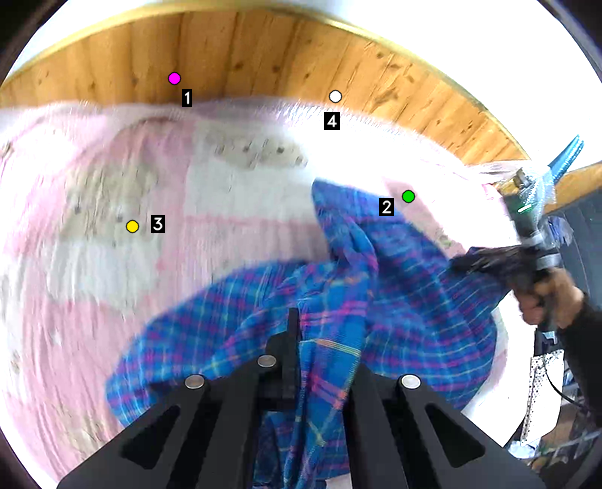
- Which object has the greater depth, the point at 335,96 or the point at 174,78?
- Farther: the point at 335,96
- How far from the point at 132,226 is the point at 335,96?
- Just about 41.6 centimetres.
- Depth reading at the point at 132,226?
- Its depth is about 22.7 centimetres.
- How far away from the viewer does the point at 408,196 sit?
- About 38.2 centimetres.
